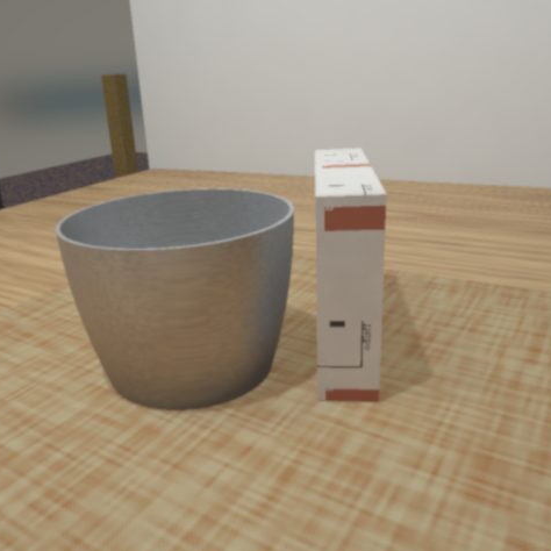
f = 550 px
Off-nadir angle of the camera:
69°
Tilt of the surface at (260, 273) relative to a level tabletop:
86°
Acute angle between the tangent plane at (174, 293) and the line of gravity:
4°
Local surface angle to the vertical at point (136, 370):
13°
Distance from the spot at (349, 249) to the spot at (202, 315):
7.2 centimeters
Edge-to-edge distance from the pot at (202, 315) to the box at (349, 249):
1.1 centimeters
